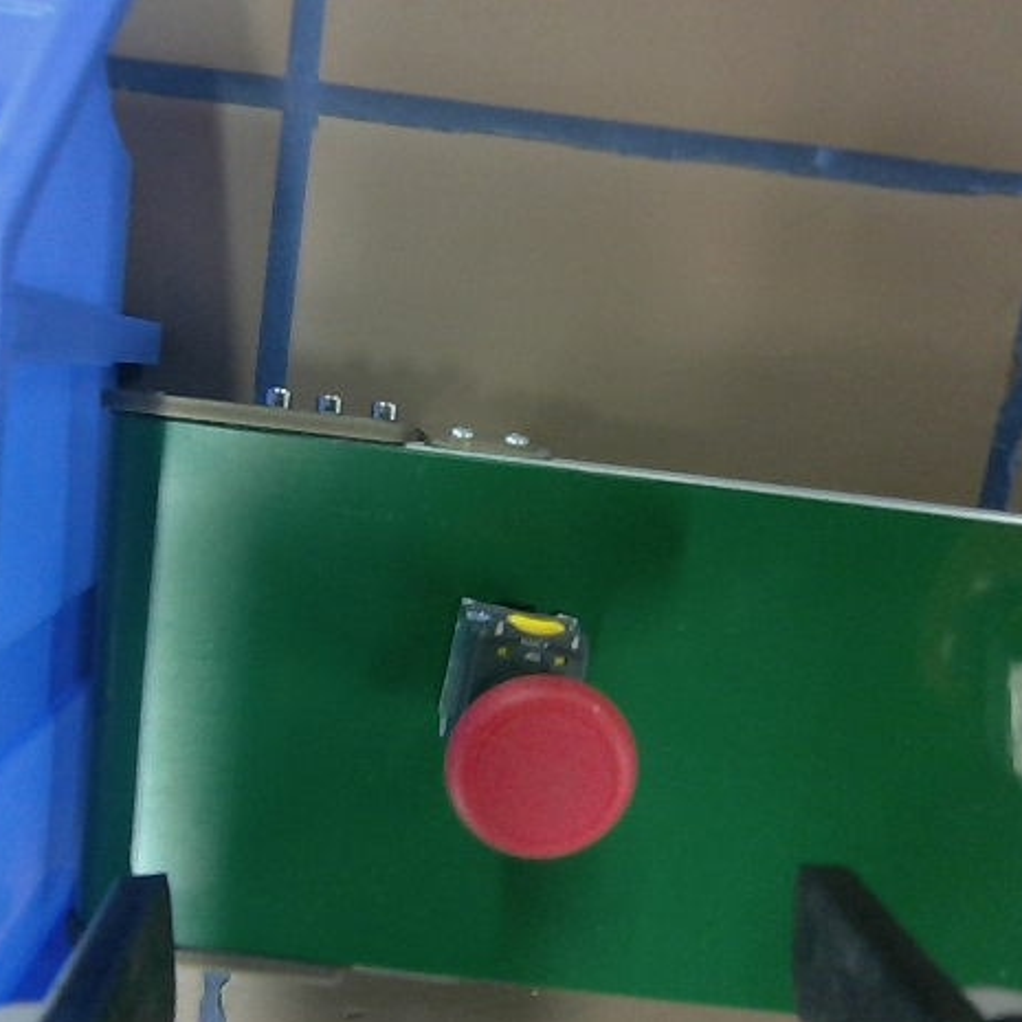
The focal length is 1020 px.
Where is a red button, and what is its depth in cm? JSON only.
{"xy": [543, 754], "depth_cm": 23.0}
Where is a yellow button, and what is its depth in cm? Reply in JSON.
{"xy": [532, 625], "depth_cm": 26.3}
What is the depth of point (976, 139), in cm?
32.3
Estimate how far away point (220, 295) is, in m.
0.33
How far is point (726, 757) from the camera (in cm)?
27.7
